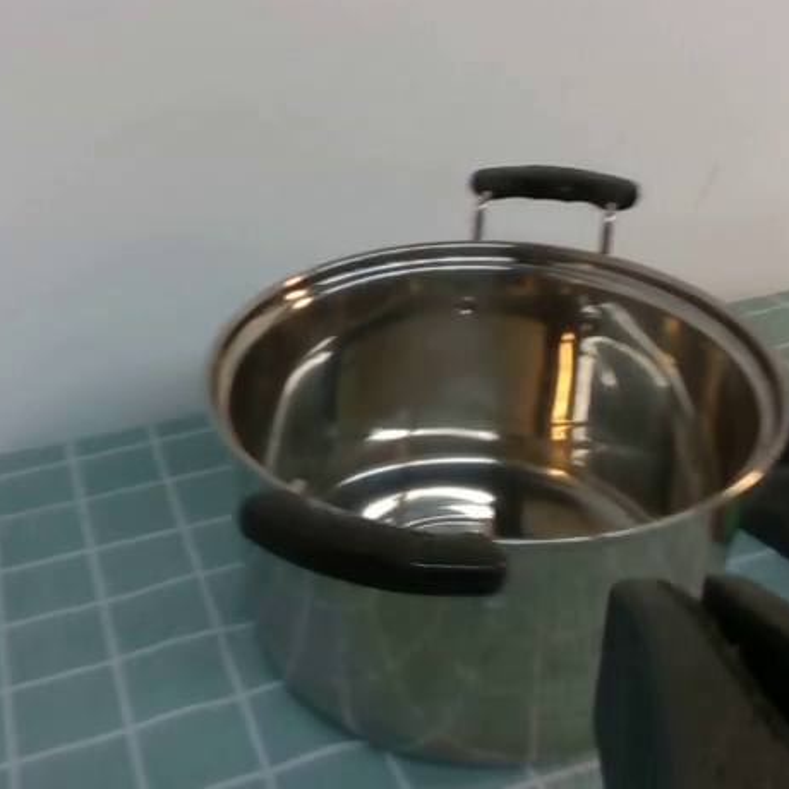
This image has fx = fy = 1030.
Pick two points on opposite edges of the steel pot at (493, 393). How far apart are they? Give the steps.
Real size: about 26.0 cm
Edge pixels: (323, 715), (580, 251)
Apparent size = sqrt((580 - 323)^2 + (715 - 251)^2) = 530 px
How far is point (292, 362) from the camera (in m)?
0.525
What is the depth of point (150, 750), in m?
0.447
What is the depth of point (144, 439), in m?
0.655
